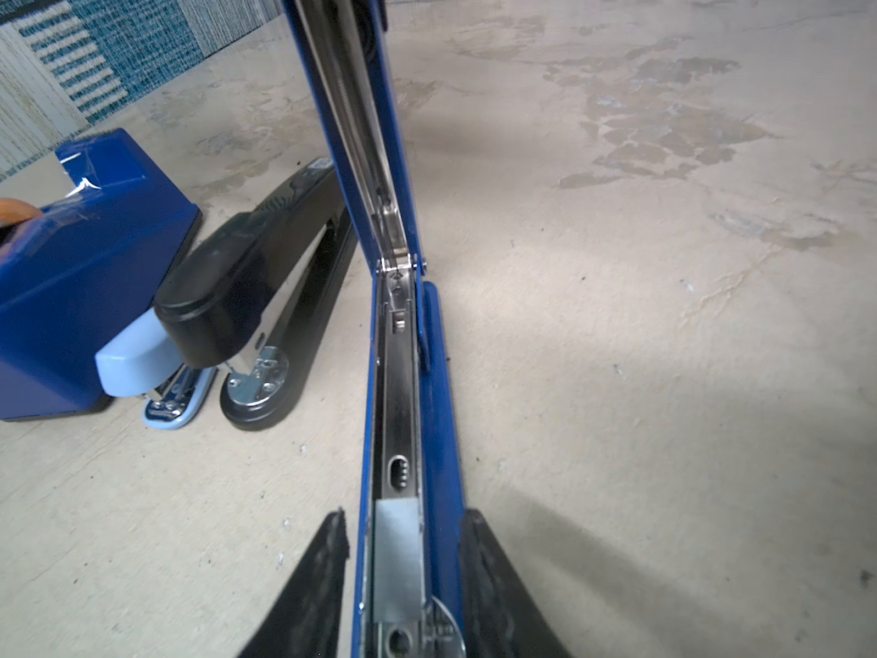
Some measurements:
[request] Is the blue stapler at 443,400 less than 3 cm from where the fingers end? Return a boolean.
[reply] false
